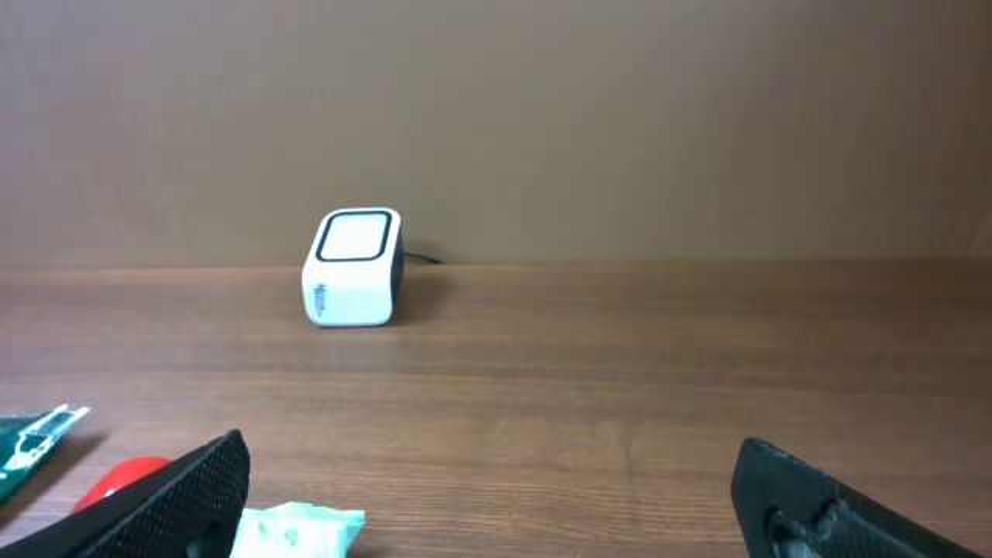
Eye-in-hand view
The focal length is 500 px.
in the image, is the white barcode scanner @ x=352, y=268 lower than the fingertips No
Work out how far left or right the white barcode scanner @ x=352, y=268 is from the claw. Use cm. 13.9 cm left
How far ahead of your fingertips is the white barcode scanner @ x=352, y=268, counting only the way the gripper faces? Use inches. About 14.9 in
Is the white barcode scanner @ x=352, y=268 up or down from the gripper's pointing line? Down
